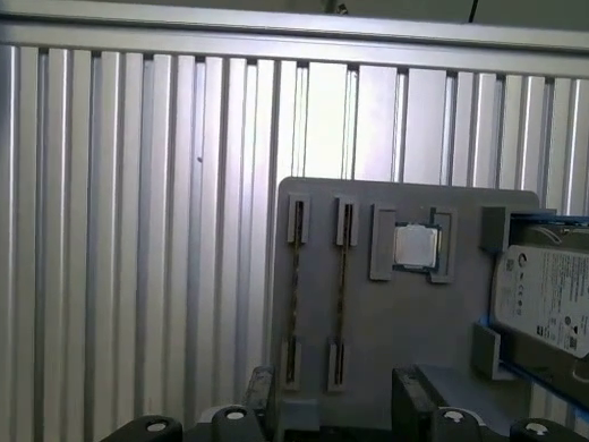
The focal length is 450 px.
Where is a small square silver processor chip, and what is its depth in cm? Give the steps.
Position in the image: (416, 246)
Edges: (414, 269), (417, 225)
Apparent size = √((417 − 414)² + (269 − 225)²) = 44 px
Actual size ≈ 3.4 cm
Depth = focal length × actual size / apparent size = 450 × 3.4 / 44 = 34.8 cm
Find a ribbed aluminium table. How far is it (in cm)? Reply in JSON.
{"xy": [109, 246], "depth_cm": 34.8}
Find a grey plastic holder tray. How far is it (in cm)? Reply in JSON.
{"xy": [392, 337], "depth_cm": 35.3}
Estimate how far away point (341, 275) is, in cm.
34.6
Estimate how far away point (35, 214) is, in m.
0.345
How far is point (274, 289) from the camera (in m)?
0.347
